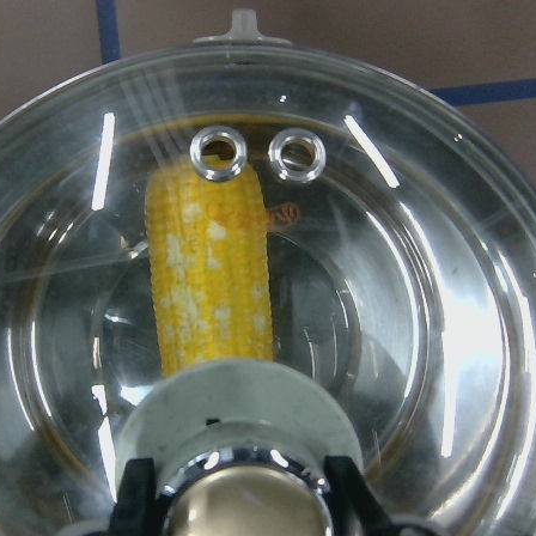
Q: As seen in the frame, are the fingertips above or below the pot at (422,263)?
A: below
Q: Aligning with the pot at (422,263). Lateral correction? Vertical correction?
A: 8.4 cm right; 5.9 cm up
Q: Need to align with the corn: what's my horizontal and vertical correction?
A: 0.8 cm left; 7.4 cm up
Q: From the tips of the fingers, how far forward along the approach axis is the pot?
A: about 8.5 cm
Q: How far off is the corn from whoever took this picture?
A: about 21.3 cm
